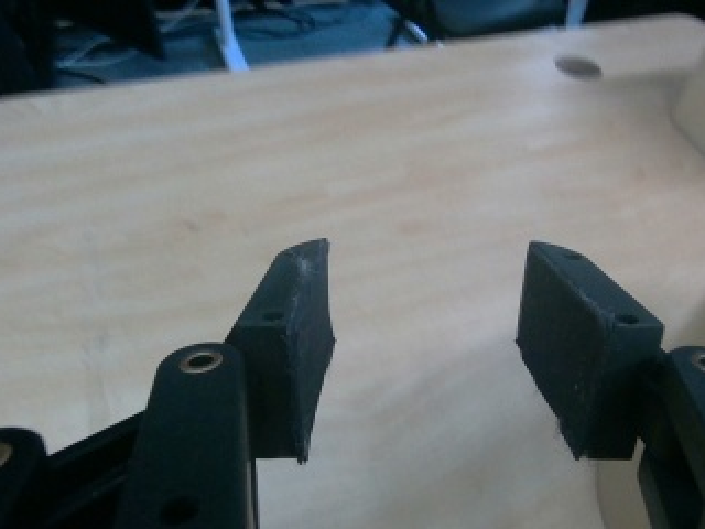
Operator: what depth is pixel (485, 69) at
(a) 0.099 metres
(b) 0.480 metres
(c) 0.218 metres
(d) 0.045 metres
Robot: b
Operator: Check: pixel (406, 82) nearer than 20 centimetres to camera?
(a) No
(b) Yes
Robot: a
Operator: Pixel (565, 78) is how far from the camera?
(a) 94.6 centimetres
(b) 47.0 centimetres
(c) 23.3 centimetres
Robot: b
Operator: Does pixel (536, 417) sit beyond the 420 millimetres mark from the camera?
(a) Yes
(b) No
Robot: b
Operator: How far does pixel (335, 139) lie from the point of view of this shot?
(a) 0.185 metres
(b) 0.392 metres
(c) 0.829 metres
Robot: b
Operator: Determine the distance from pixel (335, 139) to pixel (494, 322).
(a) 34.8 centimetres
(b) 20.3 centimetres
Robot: b
